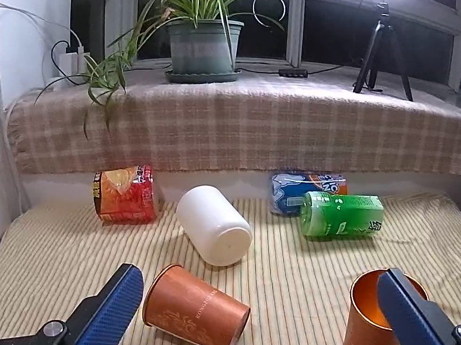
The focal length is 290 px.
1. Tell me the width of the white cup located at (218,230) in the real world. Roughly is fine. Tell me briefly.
About 68 mm across.
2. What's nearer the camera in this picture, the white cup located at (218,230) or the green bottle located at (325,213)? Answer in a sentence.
The nearer one is the white cup.
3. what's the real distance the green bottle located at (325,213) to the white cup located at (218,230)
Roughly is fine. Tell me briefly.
About 156 mm, straight-line.
